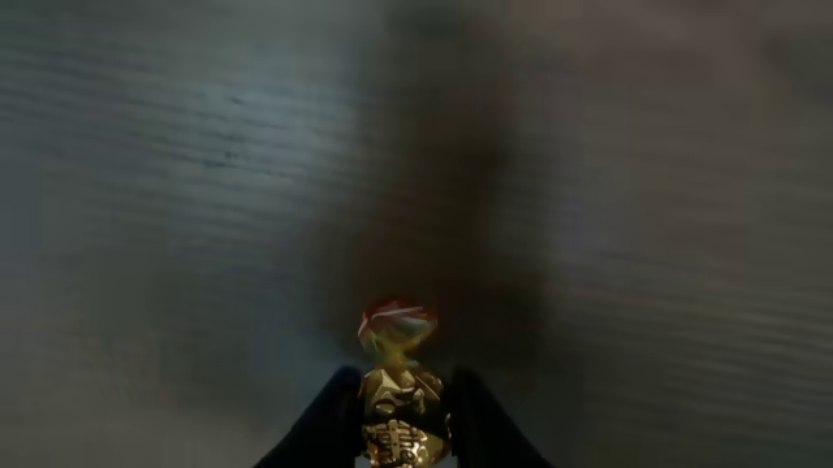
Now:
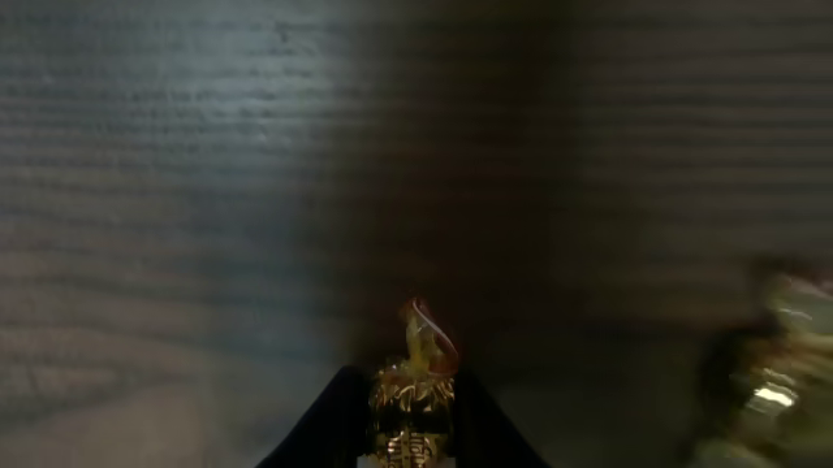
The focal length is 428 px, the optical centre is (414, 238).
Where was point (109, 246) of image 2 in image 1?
out of view
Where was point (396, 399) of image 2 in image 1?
on the gripper
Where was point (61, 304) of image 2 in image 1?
out of view
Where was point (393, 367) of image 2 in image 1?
on the gripper
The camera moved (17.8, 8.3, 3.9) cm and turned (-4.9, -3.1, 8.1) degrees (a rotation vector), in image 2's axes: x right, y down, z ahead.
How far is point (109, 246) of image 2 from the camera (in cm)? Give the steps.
Match in image 1: out of view, so can't triangulate
Estimated depth: about 9.2 cm
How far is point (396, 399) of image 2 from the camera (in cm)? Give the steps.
Match in image 1: it moves with the camera, so can't triangulate
Estimated depth: about 7.7 cm
